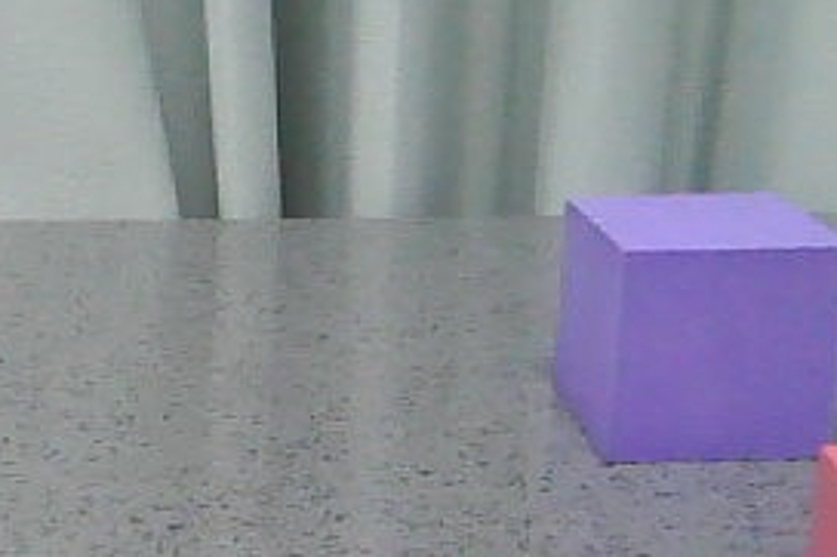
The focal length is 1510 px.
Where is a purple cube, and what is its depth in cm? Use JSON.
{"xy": [703, 327], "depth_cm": 39.3}
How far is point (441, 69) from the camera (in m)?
0.68
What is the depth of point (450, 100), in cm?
68.6
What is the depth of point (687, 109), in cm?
68.3
